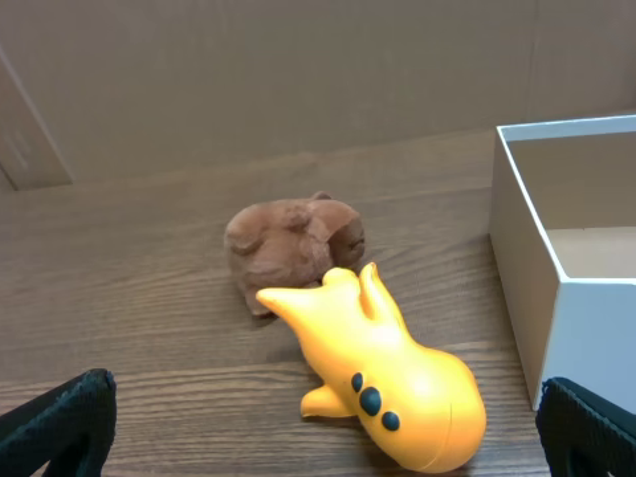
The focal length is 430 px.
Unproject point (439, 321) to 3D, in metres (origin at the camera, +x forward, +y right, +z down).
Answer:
(0.313, 0.089, 0.061)

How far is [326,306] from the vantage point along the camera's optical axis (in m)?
0.261

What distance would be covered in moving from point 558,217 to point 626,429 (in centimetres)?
34.0

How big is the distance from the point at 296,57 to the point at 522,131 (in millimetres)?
321

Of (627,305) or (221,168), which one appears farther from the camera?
(221,168)

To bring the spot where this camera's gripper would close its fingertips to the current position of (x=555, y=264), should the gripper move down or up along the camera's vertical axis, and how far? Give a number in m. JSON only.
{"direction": "up", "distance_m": 0.022}

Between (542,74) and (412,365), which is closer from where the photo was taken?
(412,365)

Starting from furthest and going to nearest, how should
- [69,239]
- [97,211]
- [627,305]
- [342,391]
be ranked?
[97,211]
[69,239]
[342,391]
[627,305]

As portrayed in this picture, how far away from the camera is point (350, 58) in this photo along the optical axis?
0.542m

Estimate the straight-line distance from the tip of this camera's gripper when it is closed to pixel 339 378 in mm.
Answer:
151

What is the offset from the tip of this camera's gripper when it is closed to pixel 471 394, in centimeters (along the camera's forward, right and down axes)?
(11.1, 7.3, 4.2)

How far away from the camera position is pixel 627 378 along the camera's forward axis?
21.3 centimetres

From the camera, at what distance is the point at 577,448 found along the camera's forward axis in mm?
81

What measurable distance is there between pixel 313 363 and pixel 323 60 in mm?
415

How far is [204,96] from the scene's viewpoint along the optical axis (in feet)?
1.904

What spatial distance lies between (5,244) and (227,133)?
311mm

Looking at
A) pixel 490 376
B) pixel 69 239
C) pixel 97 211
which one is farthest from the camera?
pixel 97 211

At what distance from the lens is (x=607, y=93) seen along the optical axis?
551 mm

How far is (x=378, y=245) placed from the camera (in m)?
0.402

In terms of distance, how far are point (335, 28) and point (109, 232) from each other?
14.48 inches

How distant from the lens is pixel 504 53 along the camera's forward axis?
20.83 inches

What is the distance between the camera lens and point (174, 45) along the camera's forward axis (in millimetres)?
545

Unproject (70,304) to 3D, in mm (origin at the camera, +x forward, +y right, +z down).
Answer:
(414, -235, 62)

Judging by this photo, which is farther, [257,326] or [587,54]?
[587,54]

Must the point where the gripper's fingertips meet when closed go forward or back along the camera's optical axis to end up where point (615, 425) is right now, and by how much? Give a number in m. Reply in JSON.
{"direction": "back", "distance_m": 0.024}

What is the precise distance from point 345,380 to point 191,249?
0.271m

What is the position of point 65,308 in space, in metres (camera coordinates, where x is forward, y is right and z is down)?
(0.409, -0.237, 0.066)
